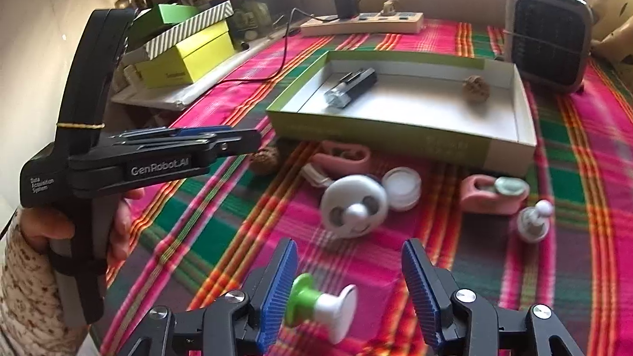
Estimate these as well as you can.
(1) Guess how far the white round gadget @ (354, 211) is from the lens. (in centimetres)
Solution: 17 centimetres
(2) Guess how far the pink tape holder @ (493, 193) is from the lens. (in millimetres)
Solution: 161 millimetres
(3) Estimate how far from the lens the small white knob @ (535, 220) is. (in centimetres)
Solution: 14 centimetres
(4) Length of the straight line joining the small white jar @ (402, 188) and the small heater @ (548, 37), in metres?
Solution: 0.27 metres
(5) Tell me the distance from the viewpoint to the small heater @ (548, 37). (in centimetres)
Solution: 22 centimetres
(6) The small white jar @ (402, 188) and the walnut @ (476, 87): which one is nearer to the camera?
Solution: the small white jar
